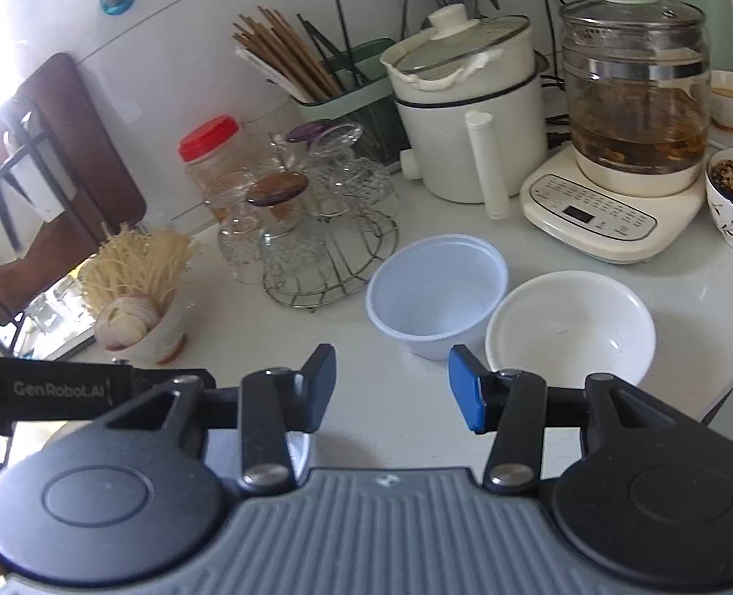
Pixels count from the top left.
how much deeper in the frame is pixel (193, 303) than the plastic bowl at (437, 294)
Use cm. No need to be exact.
14

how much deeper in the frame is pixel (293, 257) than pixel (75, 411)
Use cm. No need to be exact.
28

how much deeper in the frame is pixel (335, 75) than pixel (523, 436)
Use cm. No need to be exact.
45

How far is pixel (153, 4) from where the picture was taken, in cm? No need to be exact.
43

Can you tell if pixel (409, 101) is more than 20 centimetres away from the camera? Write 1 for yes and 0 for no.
1

